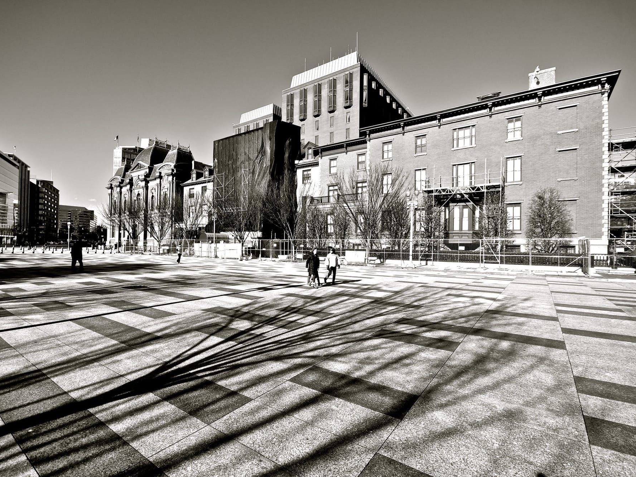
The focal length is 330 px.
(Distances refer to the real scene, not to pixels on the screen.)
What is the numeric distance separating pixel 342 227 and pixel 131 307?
91.6 feet

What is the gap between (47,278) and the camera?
15.5m

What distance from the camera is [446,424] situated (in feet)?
11.2

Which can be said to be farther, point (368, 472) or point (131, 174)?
point (131, 174)

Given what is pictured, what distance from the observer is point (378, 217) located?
107 ft

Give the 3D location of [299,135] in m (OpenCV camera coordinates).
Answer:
(-2.85, -15.47, 49.63)

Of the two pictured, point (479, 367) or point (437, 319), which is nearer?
point (479, 367)

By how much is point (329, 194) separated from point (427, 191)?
13171 millimetres

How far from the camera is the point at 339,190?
36.1 m

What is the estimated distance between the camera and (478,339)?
6.51 m

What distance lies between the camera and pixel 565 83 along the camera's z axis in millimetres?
28723

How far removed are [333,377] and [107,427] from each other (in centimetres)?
267

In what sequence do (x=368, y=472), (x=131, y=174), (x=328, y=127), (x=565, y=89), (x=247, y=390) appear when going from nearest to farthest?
(x=368, y=472), (x=247, y=390), (x=565, y=89), (x=328, y=127), (x=131, y=174)

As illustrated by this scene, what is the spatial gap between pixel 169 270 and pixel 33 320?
47.6ft

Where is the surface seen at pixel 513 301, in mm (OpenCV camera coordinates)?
(6387, 2053, 10904)

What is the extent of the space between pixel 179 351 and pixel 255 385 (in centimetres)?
198

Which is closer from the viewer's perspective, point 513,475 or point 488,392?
point 513,475

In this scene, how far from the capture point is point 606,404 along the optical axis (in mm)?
3944

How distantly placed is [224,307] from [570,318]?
8961 millimetres

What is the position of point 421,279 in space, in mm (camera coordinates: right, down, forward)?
(5564, 2189, 17906)

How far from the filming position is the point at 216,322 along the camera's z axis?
7471 millimetres

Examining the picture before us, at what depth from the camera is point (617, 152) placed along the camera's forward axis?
34453 mm

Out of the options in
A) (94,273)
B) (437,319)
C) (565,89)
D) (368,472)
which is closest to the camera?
(368,472)
